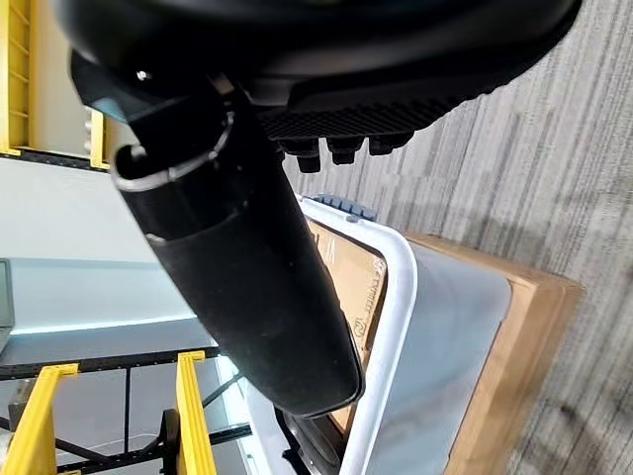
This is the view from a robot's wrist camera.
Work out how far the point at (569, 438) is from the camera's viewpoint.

About 21.4 inches from the camera.

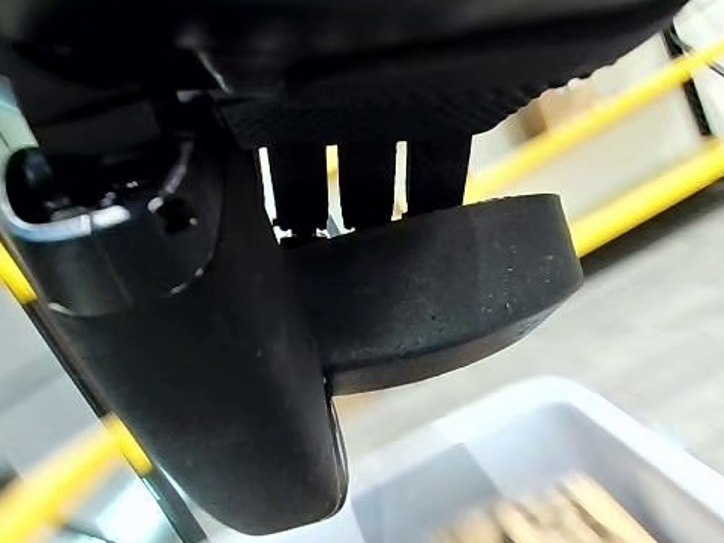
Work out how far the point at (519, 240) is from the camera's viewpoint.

About 3.6 inches from the camera.

